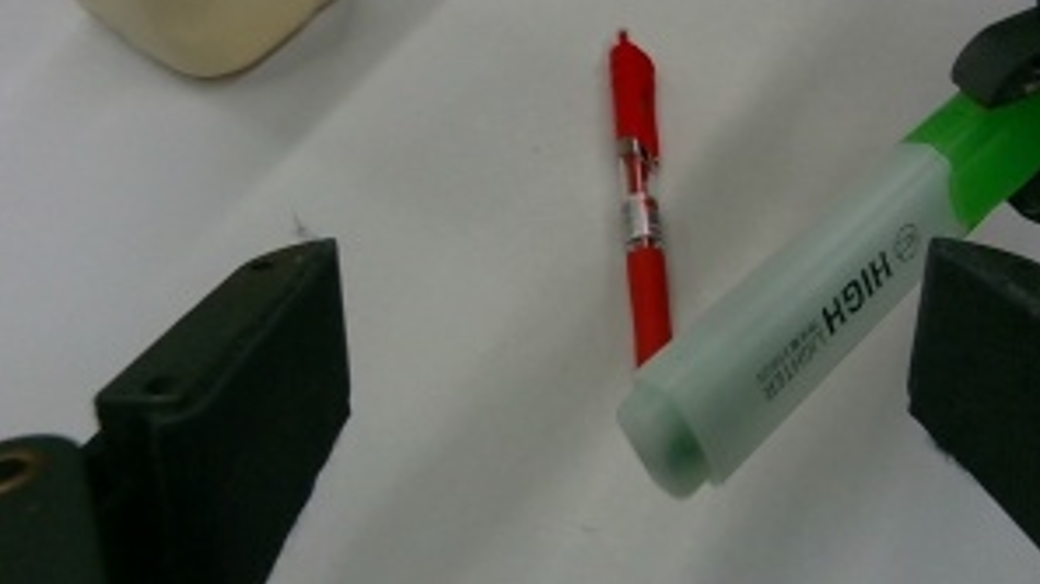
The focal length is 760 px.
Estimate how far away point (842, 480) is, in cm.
20.7
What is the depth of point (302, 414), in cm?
8.5
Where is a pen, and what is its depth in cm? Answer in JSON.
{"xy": [628, 61], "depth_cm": 27.1}
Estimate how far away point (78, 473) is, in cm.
6.2
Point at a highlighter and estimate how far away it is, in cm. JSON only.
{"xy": [744, 365], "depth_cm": 12.7}
